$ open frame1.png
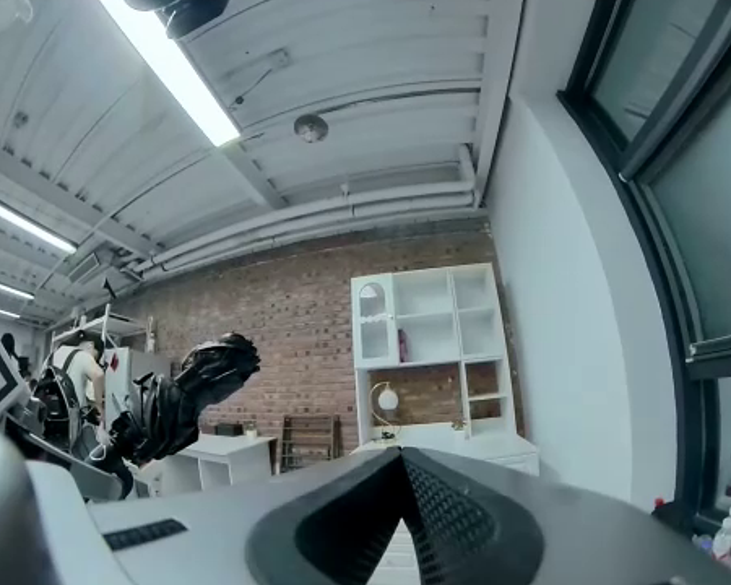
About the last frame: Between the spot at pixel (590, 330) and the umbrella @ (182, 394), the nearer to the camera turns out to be the umbrella @ (182, 394).
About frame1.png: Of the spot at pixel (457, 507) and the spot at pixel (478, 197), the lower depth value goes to the spot at pixel (457, 507).
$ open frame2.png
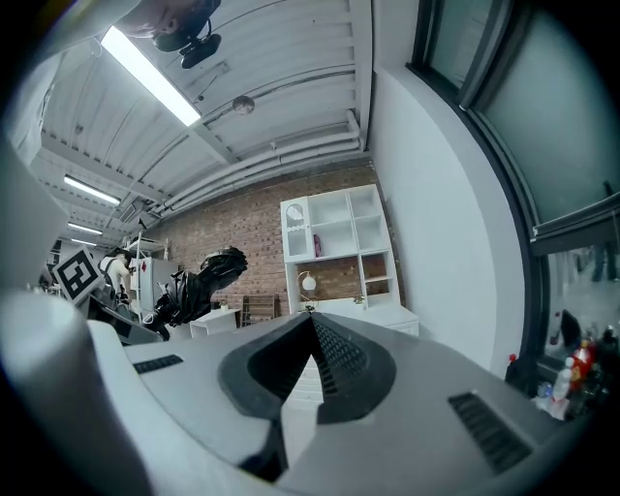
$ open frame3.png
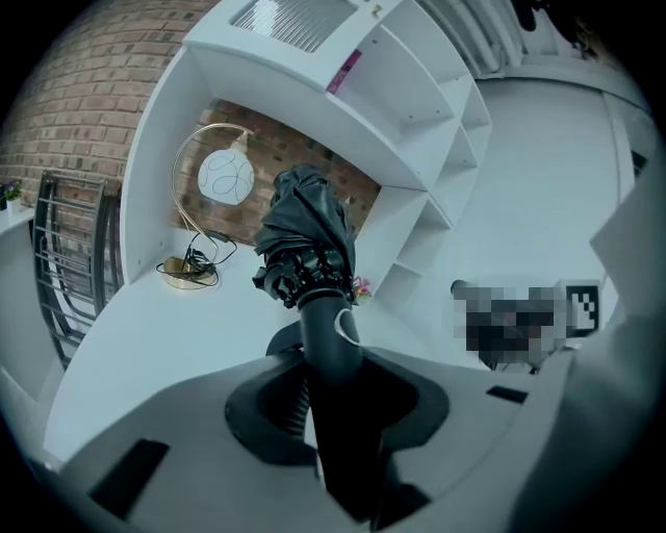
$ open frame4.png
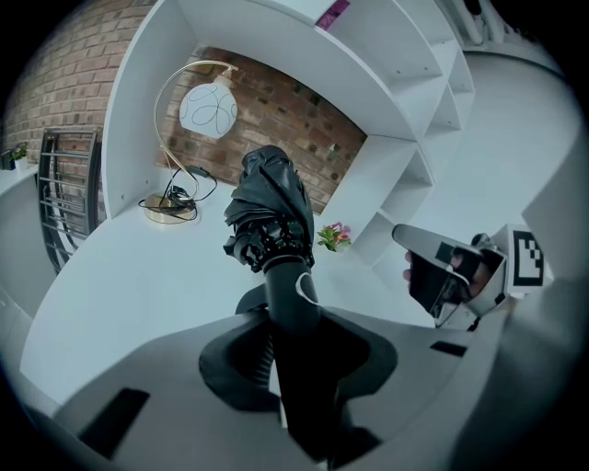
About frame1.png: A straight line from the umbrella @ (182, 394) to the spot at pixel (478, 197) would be 213 centimeters long.
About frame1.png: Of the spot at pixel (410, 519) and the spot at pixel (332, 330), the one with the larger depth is the spot at pixel (332, 330).
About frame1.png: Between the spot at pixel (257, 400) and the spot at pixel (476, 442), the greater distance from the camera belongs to the spot at pixel (257, 400).
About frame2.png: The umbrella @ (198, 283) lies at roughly 23 centimeters from the camera.
